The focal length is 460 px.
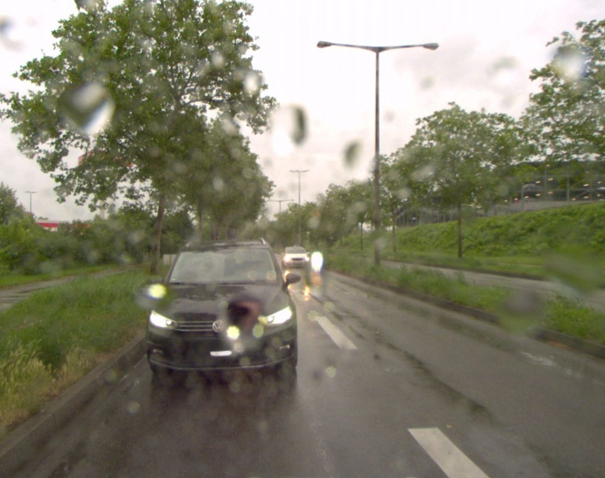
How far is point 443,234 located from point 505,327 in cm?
7003

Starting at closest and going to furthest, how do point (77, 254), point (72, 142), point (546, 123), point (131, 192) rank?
point (72, 142)
point (131, 192)
point (546, 123)
point (77, 254)

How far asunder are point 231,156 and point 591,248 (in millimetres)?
28306

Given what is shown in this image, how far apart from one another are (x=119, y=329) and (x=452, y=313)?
22.9 feet

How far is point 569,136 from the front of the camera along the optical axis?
20.8 meters

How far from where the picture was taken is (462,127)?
104ft

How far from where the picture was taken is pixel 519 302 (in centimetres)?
1034

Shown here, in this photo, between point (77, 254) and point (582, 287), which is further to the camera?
point (77, 254)

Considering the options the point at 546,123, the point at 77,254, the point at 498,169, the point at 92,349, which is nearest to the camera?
the point at 92,349

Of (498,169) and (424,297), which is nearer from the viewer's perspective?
(424,297)

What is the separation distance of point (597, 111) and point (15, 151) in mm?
20615

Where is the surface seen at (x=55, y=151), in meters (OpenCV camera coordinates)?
(-8.88, -3.10, 15.71)

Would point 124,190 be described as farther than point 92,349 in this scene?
Yes

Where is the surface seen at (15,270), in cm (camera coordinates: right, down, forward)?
(-1350, 147, 2031)

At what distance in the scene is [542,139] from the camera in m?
23.2

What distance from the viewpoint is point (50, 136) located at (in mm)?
14934

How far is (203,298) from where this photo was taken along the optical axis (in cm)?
554

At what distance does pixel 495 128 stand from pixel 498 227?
32.5m

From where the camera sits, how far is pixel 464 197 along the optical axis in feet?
102

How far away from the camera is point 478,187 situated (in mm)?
33846

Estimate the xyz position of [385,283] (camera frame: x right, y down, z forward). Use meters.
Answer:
(2.70, 1.53, 16.06)

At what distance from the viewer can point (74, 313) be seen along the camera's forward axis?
31.8 ft

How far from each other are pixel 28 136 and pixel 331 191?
217 feet
